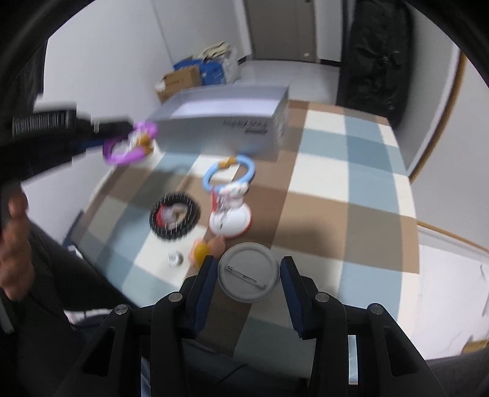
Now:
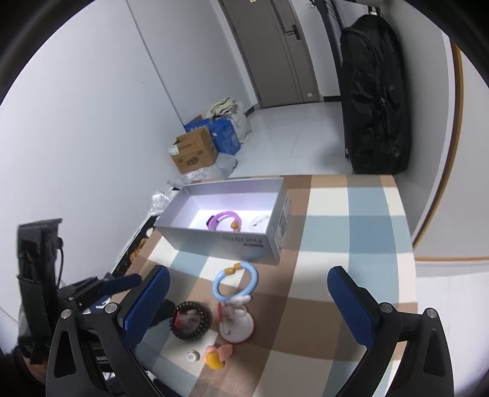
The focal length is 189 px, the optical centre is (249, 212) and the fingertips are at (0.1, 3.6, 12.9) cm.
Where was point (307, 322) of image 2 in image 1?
[311, 217]
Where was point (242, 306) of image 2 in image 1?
[238, 194]
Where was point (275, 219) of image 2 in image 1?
[279, 112]
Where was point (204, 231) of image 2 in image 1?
[204, 117]
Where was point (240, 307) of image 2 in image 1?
[236, 196]
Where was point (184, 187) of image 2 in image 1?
[179, 94]
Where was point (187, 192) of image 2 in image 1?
[182, 99]
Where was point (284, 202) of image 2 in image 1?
[286, 108]
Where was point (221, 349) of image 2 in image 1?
[212, 243]
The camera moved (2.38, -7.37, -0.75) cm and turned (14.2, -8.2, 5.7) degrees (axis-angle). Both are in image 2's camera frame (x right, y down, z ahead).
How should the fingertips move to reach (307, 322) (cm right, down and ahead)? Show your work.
In image 1: (311, 217)
Lens distortion: too large to triangulate
Depth by eye ~ 16.0 cm
Right of the camera ~ 5.8 cm
Down from the camera ~ 11.1 cm
From the fingertips = (right, down, depth) - fingertips = (5.8, 11.1, 16.0) - (0.1, 3.6, 12.9) = (5.7, 7.5, 3.1) cm
If I closed now, would that point be between the fingertips? no
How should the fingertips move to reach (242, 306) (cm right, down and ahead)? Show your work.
In image 1: (238, 194)
Lens distortion: too large to triangulate
Depth by eye ~ 19.2 cm
Right of the camera ~ -0.8 cm
Down from the camera ~ 10.5 cm
From the fingertips = (right, down, depth) - fingertips = (-0.8, 10.5, 19.2) - (0.1, 3.6, 12.9) = (-0.9, 6.9, 6.3) cm
If I closed now, would that point be between the fingertips? no
